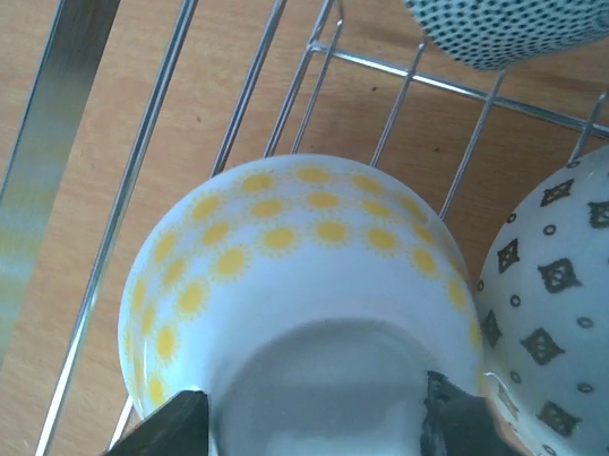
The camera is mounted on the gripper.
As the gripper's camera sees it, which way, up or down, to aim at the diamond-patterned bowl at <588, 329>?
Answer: up
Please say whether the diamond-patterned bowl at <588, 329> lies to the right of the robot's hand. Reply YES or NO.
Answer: YES.
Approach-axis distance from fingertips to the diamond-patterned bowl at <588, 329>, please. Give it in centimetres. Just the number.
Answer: 1.3
